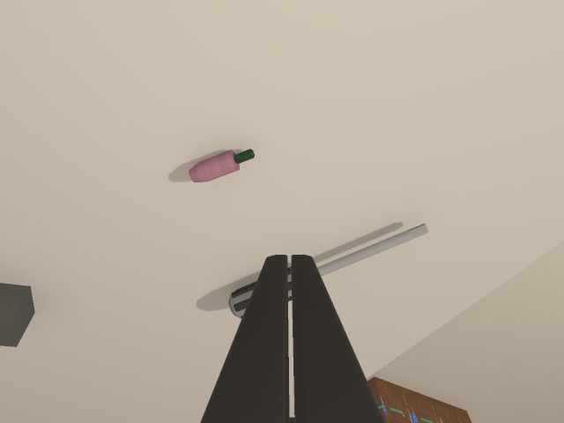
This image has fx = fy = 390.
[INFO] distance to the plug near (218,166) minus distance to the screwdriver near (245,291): -6.2 centimeters
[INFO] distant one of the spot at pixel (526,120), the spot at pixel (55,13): The spot at pixel (526,120)
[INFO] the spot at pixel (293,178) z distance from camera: 23.7 centimeters
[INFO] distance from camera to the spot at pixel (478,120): 22.2 centimeters
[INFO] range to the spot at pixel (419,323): 33.3 centimeters
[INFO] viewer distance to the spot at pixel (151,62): 19.1 centimeters
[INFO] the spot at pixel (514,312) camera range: 135.0 centimeters
